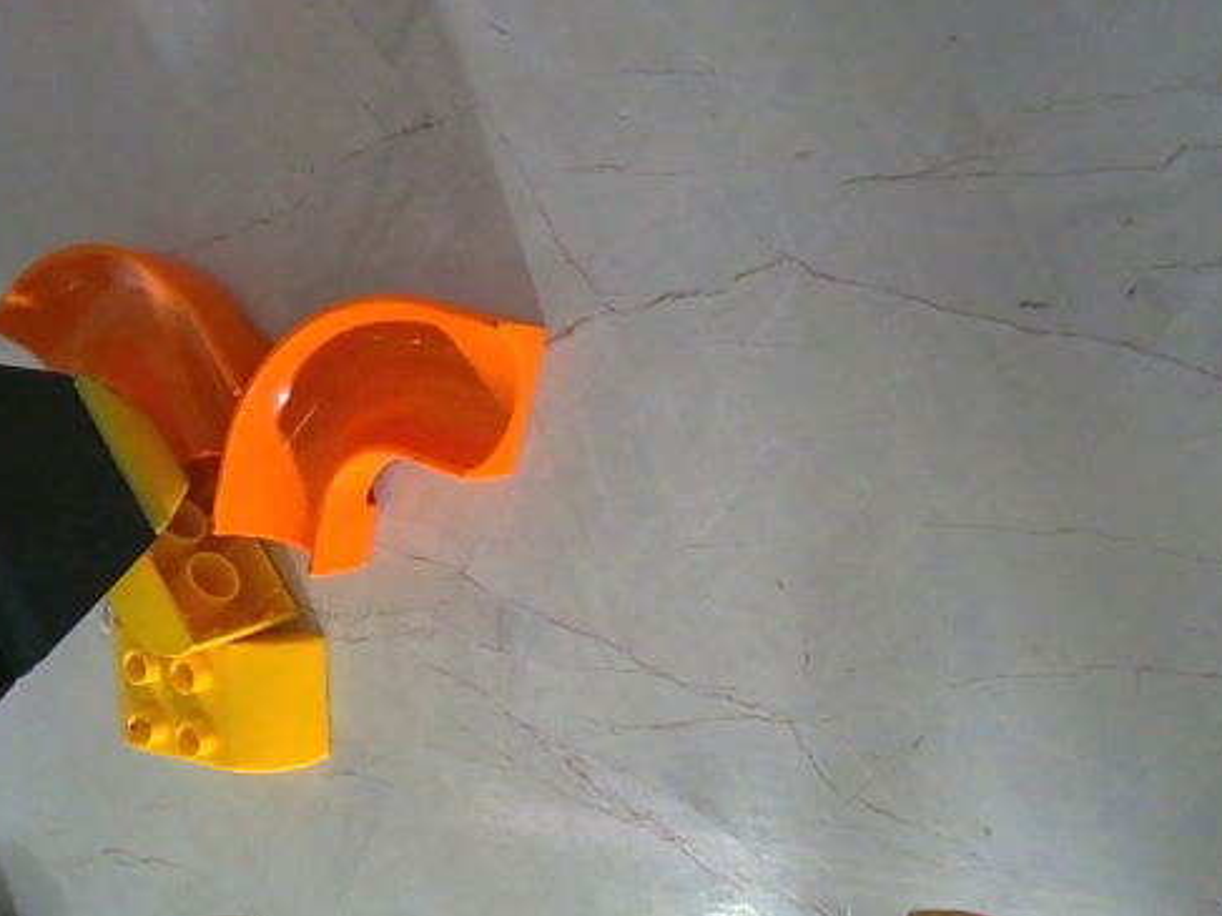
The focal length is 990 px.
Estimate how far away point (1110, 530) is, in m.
0.162
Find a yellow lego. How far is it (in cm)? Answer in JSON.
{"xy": [237, 706], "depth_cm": 23.4}
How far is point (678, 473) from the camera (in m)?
0.194
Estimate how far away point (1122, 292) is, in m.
0.156
